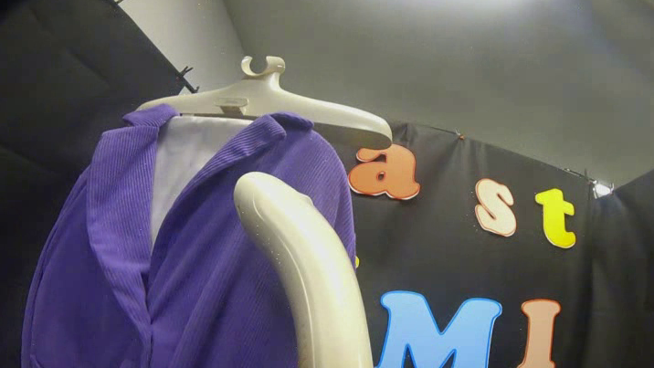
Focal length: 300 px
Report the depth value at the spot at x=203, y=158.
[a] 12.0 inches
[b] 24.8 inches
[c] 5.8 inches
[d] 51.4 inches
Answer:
[a] 12.0 inches
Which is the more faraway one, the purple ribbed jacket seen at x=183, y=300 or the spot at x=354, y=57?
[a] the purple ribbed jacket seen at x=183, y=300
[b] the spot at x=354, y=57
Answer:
[b] the spot at x=354, y=57
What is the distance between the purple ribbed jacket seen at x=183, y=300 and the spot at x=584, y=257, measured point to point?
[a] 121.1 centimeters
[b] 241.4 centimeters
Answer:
[a] 121.1 centimeters
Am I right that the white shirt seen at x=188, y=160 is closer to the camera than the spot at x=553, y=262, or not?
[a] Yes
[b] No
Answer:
[a] Yes
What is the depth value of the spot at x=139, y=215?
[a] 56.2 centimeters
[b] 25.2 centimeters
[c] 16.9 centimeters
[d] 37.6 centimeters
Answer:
[b] 25.2 centimeters
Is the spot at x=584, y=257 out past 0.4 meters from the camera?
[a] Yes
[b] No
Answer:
[a] Yes
